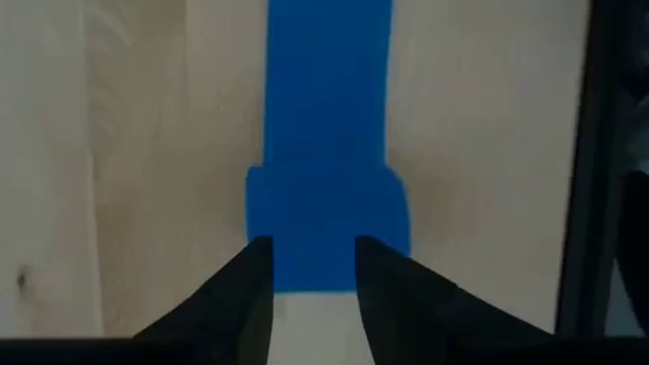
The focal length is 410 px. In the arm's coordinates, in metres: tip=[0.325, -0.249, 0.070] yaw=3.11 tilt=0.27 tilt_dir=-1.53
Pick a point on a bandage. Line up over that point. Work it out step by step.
Bandage: at (330, 105)
Where the gripper would land: (304, 219)
Error right in the image ≈ 0.011 m
Error up in the image ≈ 0.048 m
Image right, in the arm's axes = (cos(yaw), sin(yaw)) = (cos(3.11), sin(3.11)) = (-1.000, 0.032)
Image up, in the arm's axes = (-sin(yaw), cos(yaw)) = (-0.032, -1.000)
Move = error right × image right + error up × image up = 0.011 × (-1.000, 0.032) + 0.048 × (-0.032, -1.000) = (-0.013, -0.048) m
New position = tip + move = (0.325, -0.249) + (-0.013, -0.048) = (0.312, -0.297) m
Length of the move = √((-0.013)² + (-0.048)²) = 0.050 m
Lined up already (within 0.02 m)? 0.050 ≥ 0.02, so no
